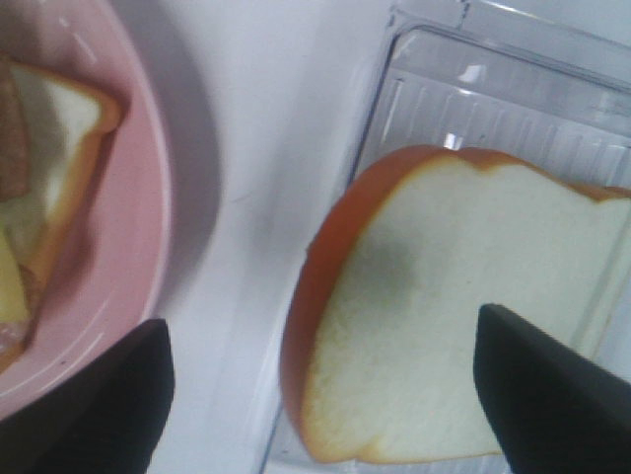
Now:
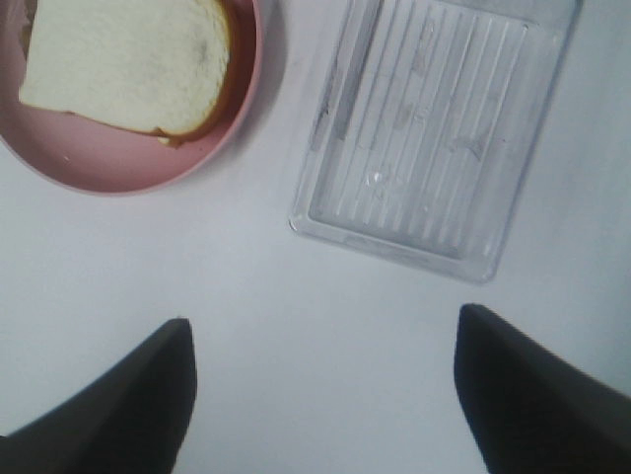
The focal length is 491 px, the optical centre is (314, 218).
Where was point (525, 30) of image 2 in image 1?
[628, 161]
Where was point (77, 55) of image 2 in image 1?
out of view
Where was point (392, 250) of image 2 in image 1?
out of view
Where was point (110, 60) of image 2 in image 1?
out of view
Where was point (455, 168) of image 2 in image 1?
hidden
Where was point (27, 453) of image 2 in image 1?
on the gripper
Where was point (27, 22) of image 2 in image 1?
out of view
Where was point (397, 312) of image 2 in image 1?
out of view
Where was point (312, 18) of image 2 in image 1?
[266, 130]
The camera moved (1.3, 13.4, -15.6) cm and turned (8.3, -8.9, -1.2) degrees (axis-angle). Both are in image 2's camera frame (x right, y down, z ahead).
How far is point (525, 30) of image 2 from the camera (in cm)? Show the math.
Match in image 1: (628, 161)
Lens distortion: small
Corrected for the turn = (628, 161) rotated by (-8.3, 8.9, 1.2) degrees = (747, 238)
Disparity in x = 747 - 525 = 222 px
Pixels from centre = 747 - 314 = 433 px
Depth = (focal length * move right - pixels from centre * move ahead) / disparity = (491 * 1.3 - 433 * (-15.6)) / 222 = (638.3 - (-6754.8)) / 222 = 7393.1 / 222 = 33.3 cm
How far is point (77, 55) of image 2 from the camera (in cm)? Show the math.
Match in image 1: out of view, so can't triangulate
Depth by eye ≈ 31.1 cm
